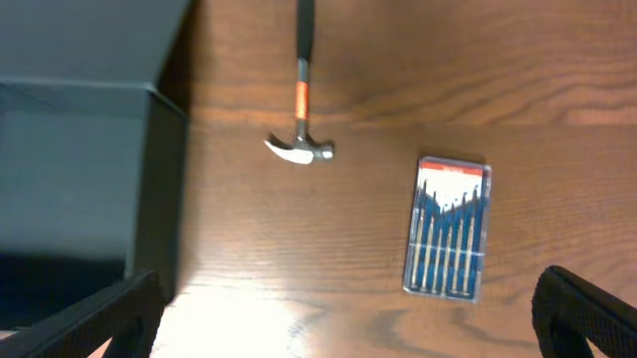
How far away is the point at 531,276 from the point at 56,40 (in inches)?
19.37

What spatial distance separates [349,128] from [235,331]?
22.7 centimetres

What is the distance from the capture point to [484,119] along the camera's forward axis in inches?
13.12

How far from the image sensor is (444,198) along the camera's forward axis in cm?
32.1

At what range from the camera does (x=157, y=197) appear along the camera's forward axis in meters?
0.267

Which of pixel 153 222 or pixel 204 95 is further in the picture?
pixel 204 95

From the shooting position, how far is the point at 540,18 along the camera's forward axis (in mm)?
345

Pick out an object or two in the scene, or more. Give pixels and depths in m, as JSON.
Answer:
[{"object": "hammer", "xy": [302, 99], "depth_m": 0.323}]

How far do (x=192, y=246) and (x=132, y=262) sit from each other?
8.1 centimetres

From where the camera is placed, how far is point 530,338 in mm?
315

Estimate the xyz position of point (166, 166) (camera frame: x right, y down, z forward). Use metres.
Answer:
(-0.130, -0.010, 0.281)

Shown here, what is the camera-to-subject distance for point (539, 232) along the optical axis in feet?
1.063

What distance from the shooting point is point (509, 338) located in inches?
12.38

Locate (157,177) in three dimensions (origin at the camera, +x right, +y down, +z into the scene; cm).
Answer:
(-13.0, 0.0, 26.5)

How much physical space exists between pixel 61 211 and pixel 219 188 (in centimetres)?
15.4

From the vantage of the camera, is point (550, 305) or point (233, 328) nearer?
point (550, 305)

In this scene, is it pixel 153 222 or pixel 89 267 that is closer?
pixel 153 222

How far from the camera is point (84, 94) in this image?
265 mm
